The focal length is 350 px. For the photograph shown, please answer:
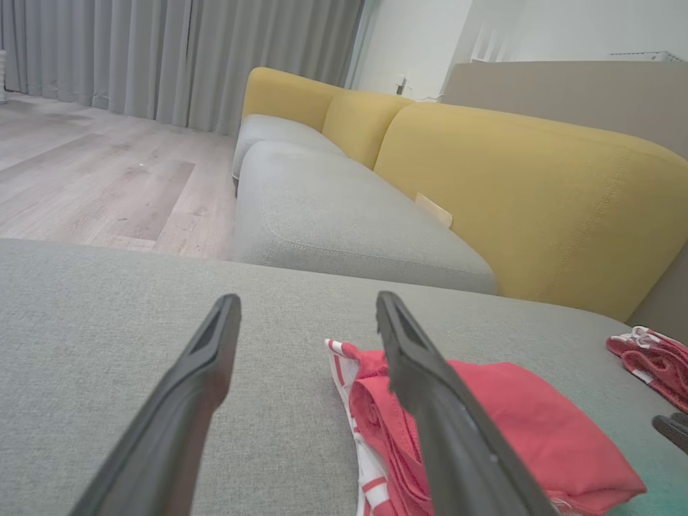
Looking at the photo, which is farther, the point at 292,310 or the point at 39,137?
the point at 39,137

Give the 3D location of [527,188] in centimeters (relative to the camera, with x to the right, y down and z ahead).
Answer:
(42.2, -16.0, 86.3)

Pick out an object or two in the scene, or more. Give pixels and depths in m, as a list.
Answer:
- yellow backrest (528, 186): 0.860 m

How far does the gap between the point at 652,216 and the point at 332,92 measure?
242.9 cm

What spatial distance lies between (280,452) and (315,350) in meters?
0.106

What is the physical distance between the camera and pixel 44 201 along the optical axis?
1193 millimetres

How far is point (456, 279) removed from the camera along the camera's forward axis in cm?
76.9

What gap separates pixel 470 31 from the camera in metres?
1.791

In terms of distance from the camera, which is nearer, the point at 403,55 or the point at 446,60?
the point at 446,60

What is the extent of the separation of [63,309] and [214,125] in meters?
3.636

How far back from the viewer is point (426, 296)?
1.626 ft

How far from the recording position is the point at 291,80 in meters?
2.693

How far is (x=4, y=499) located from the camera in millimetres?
142

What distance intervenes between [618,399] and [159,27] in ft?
12.779

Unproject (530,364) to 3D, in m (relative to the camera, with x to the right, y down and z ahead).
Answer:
(0.200, 0.115, 0.390)

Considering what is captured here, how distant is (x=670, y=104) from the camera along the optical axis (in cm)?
88.5

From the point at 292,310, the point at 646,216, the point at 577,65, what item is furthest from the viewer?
the point at 577,65

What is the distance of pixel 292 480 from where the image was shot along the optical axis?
7.87 inches
